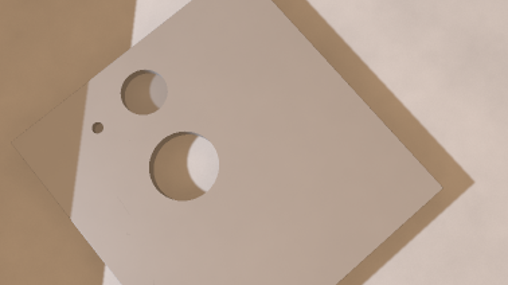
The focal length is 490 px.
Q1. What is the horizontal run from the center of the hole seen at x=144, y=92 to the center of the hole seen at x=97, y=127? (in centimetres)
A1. 3.9cm

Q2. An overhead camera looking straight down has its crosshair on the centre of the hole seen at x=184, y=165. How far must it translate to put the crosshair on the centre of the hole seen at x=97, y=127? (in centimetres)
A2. 6.4cm

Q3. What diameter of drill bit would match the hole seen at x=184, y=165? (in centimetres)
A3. 4.6cm

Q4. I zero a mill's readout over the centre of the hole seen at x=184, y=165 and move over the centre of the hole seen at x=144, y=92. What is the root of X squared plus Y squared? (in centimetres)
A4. 5.8cm

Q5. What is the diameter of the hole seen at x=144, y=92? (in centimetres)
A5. 3.2cm

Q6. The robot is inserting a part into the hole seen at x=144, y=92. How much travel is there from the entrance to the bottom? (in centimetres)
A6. 0.8cm

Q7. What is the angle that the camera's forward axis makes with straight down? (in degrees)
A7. 12°

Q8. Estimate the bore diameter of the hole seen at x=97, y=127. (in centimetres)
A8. 0.8cm

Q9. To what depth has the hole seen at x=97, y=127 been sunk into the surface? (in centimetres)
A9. 0.5cm

